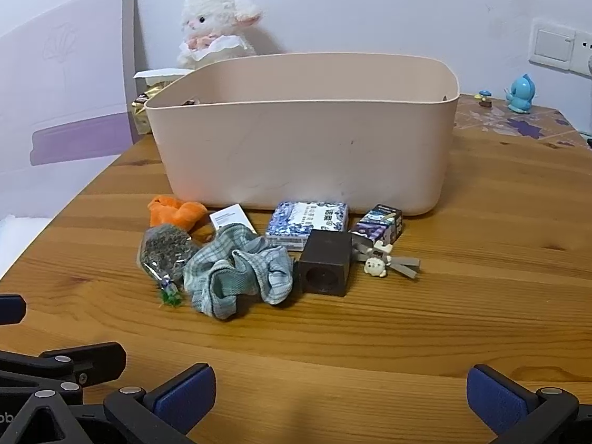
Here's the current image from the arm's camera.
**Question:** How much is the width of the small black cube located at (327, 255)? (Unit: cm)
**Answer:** 3.7 centimeters.

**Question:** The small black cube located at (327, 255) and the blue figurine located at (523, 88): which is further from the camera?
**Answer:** The blue figurine.

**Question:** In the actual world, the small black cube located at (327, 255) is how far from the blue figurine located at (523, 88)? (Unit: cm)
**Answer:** 54.2 centimeters.

